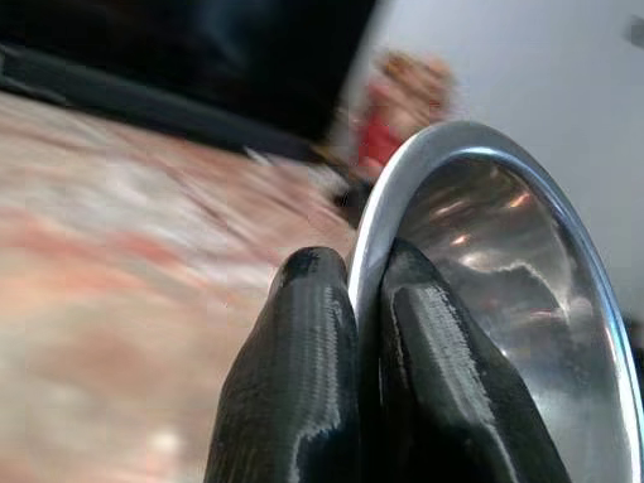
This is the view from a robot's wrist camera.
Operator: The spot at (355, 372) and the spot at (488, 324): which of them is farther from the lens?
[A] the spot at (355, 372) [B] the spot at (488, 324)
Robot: B
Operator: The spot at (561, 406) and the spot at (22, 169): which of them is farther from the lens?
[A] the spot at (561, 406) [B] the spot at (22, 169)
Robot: B
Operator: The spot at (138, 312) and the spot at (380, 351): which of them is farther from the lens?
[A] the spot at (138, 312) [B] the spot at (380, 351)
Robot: A
